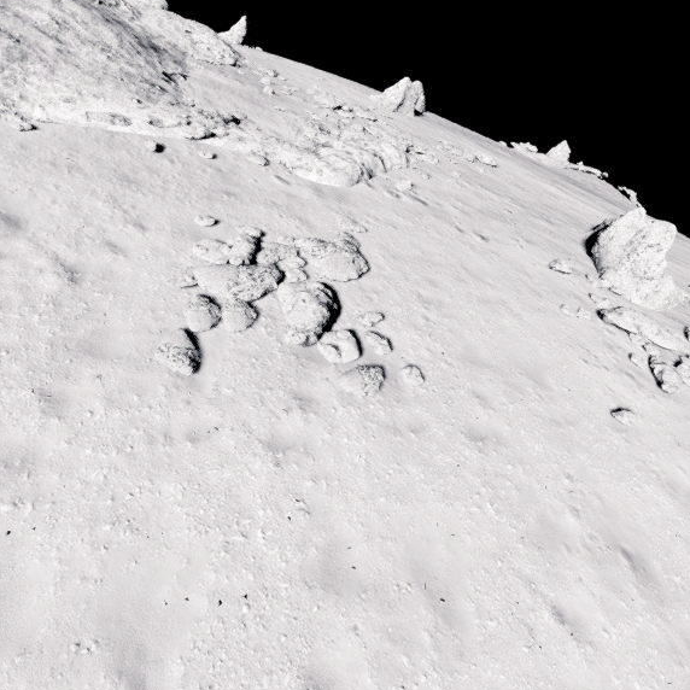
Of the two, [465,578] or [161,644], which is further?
[465,578]

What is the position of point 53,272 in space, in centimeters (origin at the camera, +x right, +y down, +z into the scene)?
(-609, -153, 809)

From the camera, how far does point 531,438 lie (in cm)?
860

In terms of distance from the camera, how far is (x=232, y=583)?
5361 mm

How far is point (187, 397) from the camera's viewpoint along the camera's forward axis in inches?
276

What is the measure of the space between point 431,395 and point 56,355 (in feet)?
24.2

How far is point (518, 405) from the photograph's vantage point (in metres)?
9.19

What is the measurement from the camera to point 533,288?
13.3 metres

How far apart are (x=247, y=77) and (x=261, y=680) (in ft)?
93.3

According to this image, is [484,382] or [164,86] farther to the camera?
[164,86]

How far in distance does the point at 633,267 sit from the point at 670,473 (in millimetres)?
8659

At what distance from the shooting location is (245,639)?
16.4ft

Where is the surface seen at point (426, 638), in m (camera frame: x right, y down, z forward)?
(1.19, 4.26, 5.57)

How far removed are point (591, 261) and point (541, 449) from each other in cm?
1182

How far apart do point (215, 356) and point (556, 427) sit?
787cm

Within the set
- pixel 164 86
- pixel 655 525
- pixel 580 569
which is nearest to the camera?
pixel 580 569

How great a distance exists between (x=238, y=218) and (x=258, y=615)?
9827 mm

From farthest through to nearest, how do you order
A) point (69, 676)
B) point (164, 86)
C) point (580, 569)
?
point (164, 86), point (580, 569), point (69, 676)

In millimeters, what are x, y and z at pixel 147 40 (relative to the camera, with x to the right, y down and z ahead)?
(-10377, -16044, 20481)

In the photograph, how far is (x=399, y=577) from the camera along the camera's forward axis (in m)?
5.99

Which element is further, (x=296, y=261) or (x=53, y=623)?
(x=296, y=261)

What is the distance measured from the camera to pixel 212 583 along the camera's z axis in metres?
5.30

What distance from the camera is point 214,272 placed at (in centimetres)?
906
